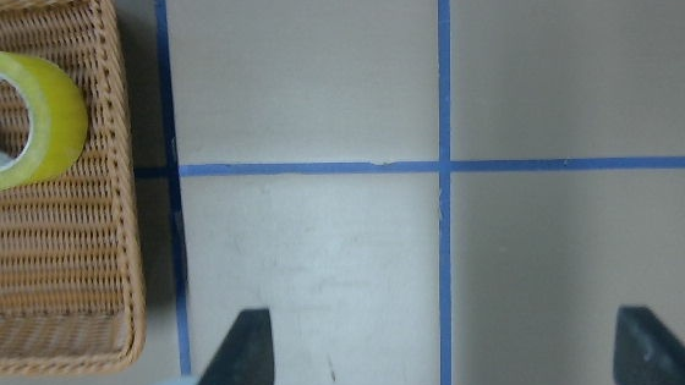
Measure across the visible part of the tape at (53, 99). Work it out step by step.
True size: about 9.7 cm
Opposite edges: (44, 60), (44, 180)
Apparent size = 180 - 60 = 120 px
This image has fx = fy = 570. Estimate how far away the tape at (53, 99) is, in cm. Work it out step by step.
Distance = focal length * true size / apparent size = 570 * 9.7 / 120 = 46.1 cm
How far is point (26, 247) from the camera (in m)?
0.51
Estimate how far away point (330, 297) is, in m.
0.51
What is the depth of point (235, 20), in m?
0.48
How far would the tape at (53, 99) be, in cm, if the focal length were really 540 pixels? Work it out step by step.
Distance = focal length * true size / apparent size = 540 * 9.7 / 120 = 43.6 cm
